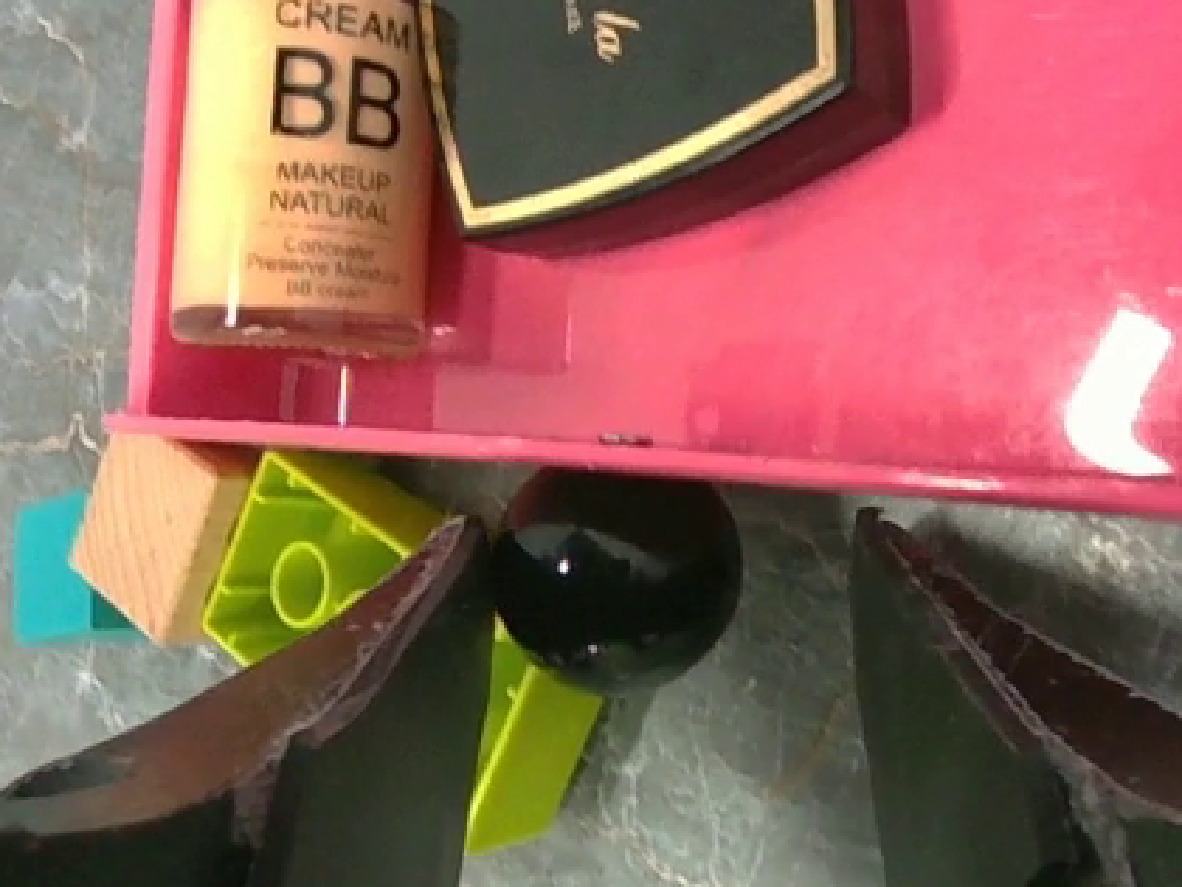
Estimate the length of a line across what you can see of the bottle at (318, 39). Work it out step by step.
Actual span ≈ 3.3 cm
Edges: (190, 31), (417, 46)
Span in pixels = √((417 - 190)² + (46 - 31)²) = 227 px
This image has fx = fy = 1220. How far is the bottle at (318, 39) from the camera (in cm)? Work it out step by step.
Distance from the camera = focal length × actual span / span in pixels = 1220 × 3.3 / 227 = 17.7 cm
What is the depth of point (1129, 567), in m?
0.141
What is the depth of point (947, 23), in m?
0.148
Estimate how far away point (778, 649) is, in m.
0.164
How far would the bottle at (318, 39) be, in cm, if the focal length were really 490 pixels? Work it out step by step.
Distance from the camera = focal length × actual span / span in pixels = 490 × 3.3 / 227 = 7.1 cm
